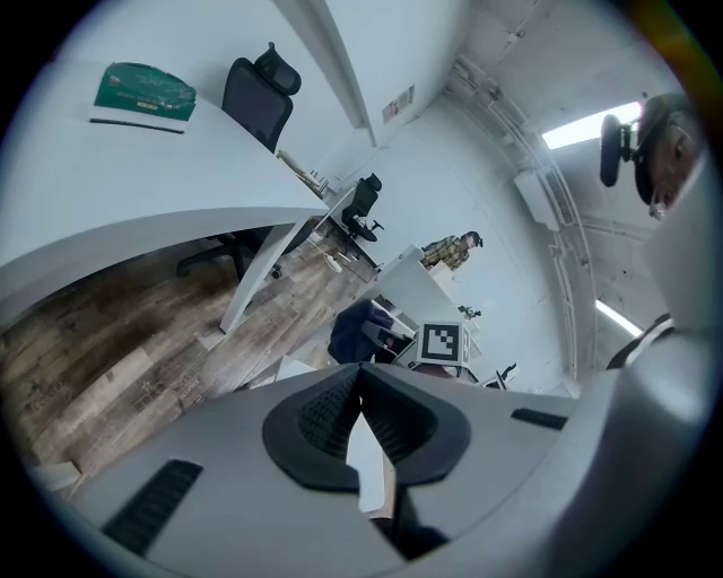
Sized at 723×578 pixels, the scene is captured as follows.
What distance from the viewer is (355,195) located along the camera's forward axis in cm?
226.3

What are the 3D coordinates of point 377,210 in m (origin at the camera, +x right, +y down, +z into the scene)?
(0.306, -1.219, 2.649)

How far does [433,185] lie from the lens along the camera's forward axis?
236.4 centimetres

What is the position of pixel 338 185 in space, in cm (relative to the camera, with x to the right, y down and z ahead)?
(-33.5, -160.8, 252.3)

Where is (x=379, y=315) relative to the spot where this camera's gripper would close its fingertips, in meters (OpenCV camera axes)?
(0.031, 0.006, 0.216)

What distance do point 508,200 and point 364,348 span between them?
347.8 centimetres

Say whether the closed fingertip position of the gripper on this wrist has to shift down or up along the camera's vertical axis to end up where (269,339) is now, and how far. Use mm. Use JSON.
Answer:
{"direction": "down", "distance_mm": 246}

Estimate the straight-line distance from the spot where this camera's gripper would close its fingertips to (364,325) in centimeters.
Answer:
21.3

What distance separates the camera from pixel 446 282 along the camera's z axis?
1.660 metres

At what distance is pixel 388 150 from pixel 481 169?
1.555 meters

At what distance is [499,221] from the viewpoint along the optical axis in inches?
91.40

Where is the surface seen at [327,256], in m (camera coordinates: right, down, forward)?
(-0.374, -0.328, 1.953)

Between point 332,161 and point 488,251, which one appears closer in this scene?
point 332,161

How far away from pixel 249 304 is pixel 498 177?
3669mm

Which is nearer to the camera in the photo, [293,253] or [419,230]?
[293,253]

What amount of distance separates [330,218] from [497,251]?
2.983 m

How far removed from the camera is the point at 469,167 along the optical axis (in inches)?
83.79

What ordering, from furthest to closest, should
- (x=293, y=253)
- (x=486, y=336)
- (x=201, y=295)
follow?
(x=486, y=336), (x=293, y=253), (x=201, y=295)

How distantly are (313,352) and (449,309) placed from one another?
2.896ft

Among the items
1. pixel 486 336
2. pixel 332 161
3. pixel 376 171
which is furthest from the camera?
pixel 486 336

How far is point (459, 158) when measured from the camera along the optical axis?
6.928 feet

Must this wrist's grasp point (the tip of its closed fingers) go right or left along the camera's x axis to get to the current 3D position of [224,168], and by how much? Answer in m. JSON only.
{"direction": "left", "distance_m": 0.206}

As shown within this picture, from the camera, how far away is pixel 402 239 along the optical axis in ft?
9.014

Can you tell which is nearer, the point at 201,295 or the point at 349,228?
the point at 201,295

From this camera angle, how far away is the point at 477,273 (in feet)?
8.837

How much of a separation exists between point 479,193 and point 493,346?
3.161 metres

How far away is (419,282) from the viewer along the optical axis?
13.21 inches
